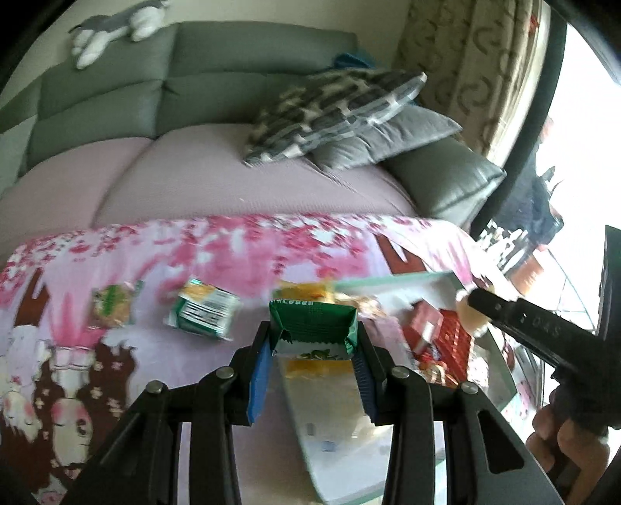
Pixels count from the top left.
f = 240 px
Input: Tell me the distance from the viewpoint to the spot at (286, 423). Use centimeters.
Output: roughly 18.8 cm
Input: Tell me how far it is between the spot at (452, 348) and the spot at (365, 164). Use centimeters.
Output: roughly 48.5 cm
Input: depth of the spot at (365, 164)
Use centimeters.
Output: roughly 56.4 cm
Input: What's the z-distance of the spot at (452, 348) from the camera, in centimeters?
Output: roughly 24.7 cm
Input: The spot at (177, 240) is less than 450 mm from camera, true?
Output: yep
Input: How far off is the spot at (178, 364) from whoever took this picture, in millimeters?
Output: roughly 200 mm
